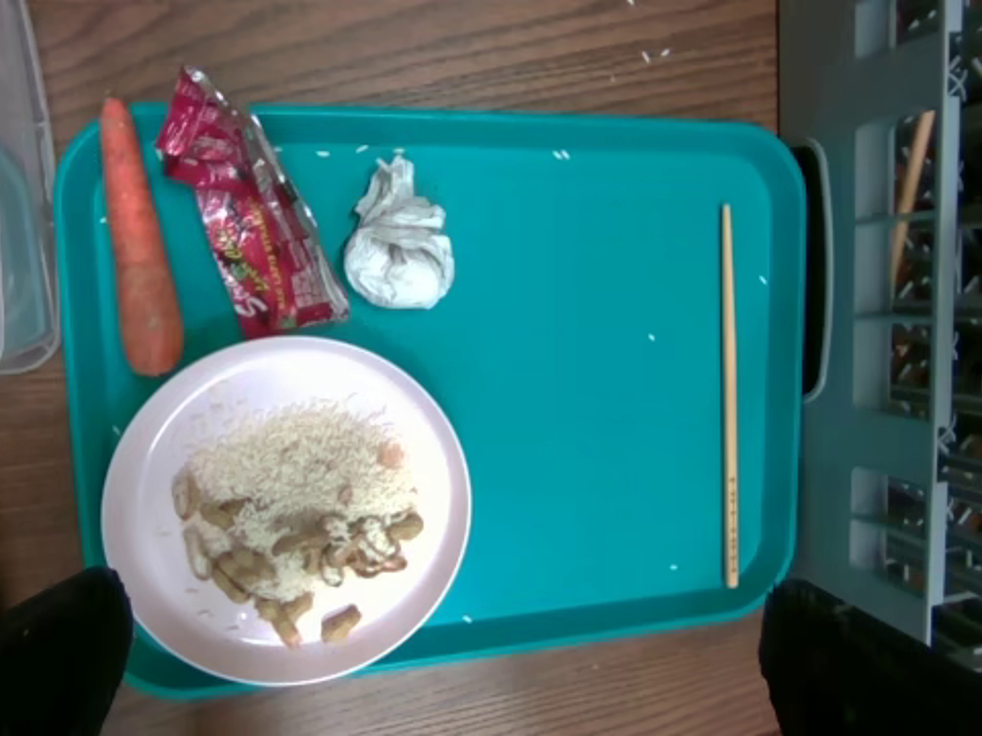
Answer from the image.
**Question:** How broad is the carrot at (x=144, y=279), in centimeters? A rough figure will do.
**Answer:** 2 centimeters.

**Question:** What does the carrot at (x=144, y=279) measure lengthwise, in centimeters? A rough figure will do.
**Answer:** 13 centimeters.

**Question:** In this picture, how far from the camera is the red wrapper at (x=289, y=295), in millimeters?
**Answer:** 335 millimeters.

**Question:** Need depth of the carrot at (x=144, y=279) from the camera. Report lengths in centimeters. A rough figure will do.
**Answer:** 31 centimeters.

